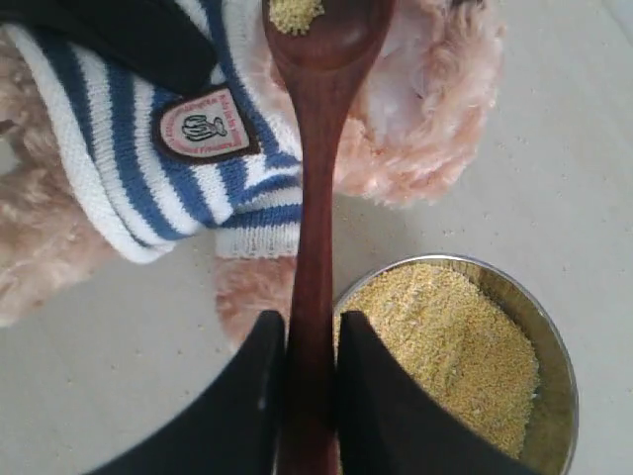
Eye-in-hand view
Q1. What's the depth of the wooden spoon near 315,198 in this frame? (Unit: cm)
A1. 11.8cm.

Q2. What's the depth of the millet near 455,346 in this frame? (Unit: cm)
A2. 26.1cm.

Q3. What's the depth of the spot at pixel 181,176 in this frame? (Unit: cm)
A3. 16.5cm.

Q4. What's the depth of the spot at pixel 426,103 in this frame? (Unit: cm)
A4. 17.8cm.

Q5. What's the depth of the spot at pixel 228,103 in this frame? (Unit: cm)
A5. 17.3cm.

